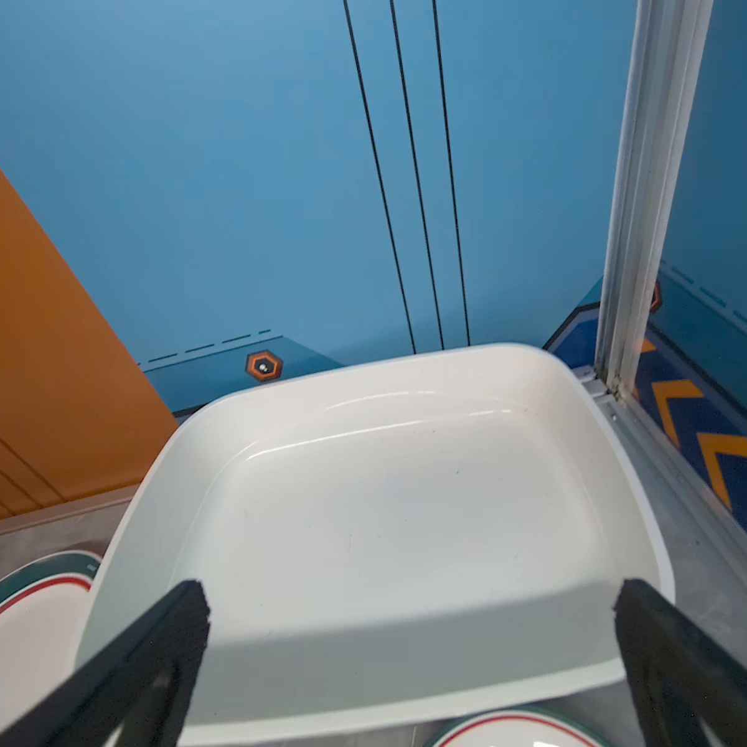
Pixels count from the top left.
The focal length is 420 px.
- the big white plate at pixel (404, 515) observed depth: 451 millimetres
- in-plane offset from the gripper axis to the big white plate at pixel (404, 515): left: 2 millimetres / down: 253 millimetres
